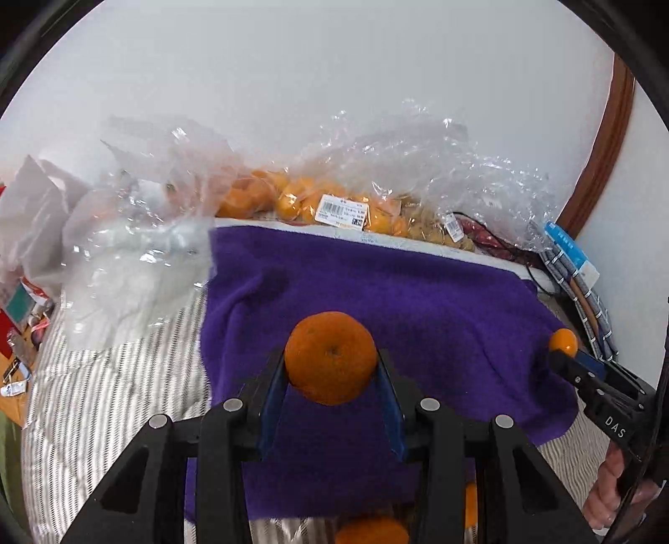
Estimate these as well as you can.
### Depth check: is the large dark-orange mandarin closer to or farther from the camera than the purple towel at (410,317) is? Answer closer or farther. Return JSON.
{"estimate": "closer"}

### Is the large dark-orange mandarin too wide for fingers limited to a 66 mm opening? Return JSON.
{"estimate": false}

